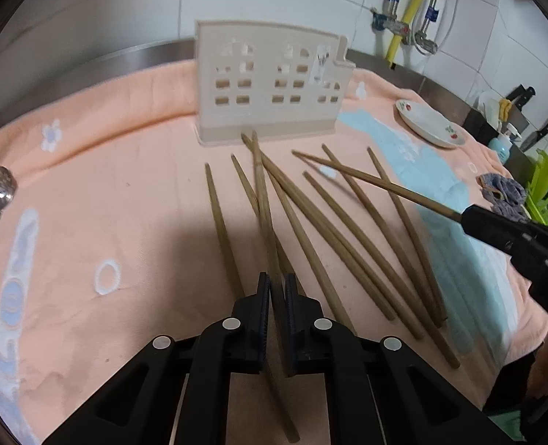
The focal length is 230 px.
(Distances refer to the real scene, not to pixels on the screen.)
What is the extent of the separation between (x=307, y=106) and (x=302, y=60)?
0.06m

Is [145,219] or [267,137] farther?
[267,137]

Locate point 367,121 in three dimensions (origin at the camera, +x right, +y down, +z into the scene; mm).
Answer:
(170, -185, 359)

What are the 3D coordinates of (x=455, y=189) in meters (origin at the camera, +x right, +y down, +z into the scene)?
(0.285, -0.052, 0.269)

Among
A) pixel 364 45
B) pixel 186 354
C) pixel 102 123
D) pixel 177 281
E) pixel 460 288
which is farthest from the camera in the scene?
pixel 364 45

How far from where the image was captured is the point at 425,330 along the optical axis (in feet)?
0.45

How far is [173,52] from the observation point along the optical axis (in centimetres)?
21.3

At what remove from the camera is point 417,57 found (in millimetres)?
401

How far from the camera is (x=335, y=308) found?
141mm

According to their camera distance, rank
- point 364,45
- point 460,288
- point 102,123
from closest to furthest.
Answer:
point 460,288 < point 102,123 < point 364,45

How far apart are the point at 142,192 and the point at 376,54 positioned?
532 millimetres

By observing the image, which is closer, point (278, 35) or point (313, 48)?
point (278, 35)

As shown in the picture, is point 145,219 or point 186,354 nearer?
point 186,354

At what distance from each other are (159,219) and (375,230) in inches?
7.44

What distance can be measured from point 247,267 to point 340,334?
94 mm

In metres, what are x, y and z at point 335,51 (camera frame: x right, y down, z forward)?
(0.068, -0.191, 0.193)

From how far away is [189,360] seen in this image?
0.214 ft

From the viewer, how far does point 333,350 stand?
6.4cm

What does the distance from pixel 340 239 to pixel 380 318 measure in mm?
71

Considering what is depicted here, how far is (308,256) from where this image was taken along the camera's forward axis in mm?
166

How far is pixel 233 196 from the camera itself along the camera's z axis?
0.637 feet

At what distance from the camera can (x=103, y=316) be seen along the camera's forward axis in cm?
11.2

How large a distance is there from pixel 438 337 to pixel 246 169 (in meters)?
0.23
